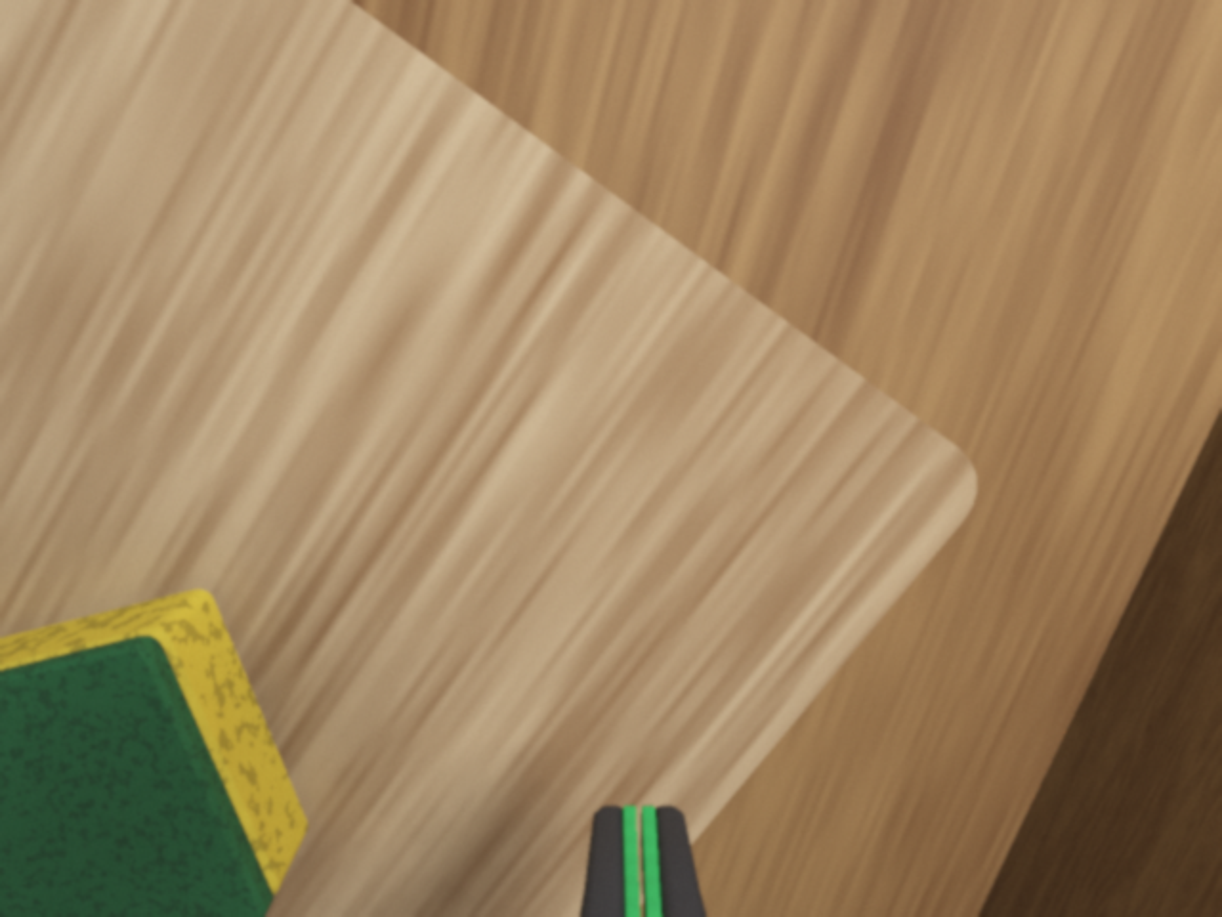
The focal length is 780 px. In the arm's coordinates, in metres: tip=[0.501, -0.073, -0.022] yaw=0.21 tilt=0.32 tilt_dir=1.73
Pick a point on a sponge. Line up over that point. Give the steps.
Sponge: at (138, 770)
Spot straight below the gripper: (620, 616)
Offset right in the image ≈ -0.097 m
Offset up in the image ≈ -0.019 m
Image right, in the arm's axes = (cos(yaw), sin(yaw)) = (cos(0.21), sin(0.21)) = (0.978, 0.208)
Image up, in the arm's axes = (-sin(yaw), cos(yaw)) = (-0.208, 0.978)
Move = offset right * image right + offset up * image up = -0.097 * (0.978, 0.208) + (-0.019) * (-0.208, 0.978) = (-0.091, -0.039) m
New position = tip + move = (0.501, -0.073) + (-0.091, -0.039) = (0.410, -0.112) m
Length of the move = sqrt((-0.091)^2 + (-0.039)^2) = 0.099 m
Already lined up (within 0.02 m)? 0.099 >= 0.02, so no
